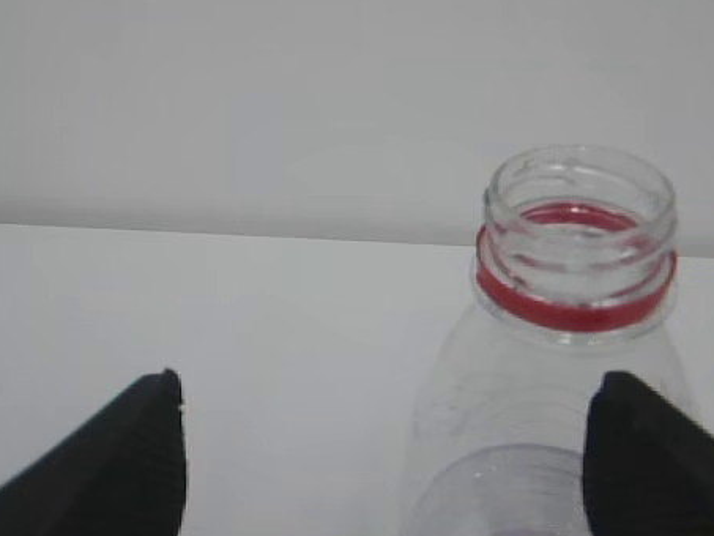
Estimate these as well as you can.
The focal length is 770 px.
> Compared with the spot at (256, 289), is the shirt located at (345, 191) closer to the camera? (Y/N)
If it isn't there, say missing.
missing
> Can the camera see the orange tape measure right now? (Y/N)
N.
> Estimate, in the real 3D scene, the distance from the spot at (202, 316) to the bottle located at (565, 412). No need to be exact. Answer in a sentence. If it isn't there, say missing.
My estimate is 32 centimetres.
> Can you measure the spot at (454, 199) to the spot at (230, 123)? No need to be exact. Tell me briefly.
Somewhere around 14 centimetres.
